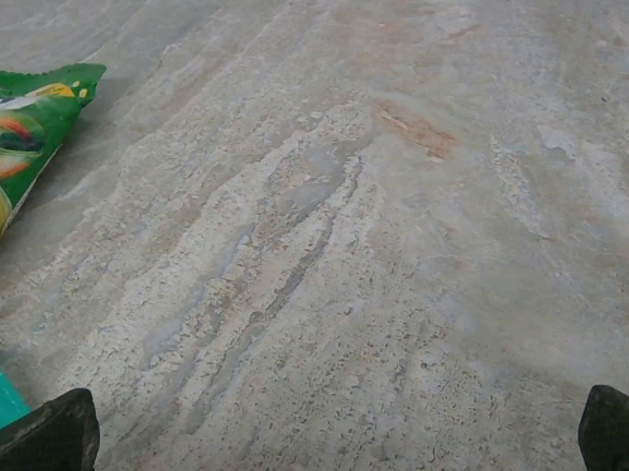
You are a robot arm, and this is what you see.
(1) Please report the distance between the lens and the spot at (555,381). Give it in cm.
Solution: It's 14.0 centimetres away.
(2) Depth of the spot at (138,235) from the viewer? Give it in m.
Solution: It's 0.196 metres away.
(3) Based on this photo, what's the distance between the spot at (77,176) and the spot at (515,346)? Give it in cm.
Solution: Approximately 19.5 centimetres.
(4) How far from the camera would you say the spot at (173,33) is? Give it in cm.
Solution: Around 32.6 centimetres.
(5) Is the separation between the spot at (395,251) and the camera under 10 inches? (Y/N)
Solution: Y
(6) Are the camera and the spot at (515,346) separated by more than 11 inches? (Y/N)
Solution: N
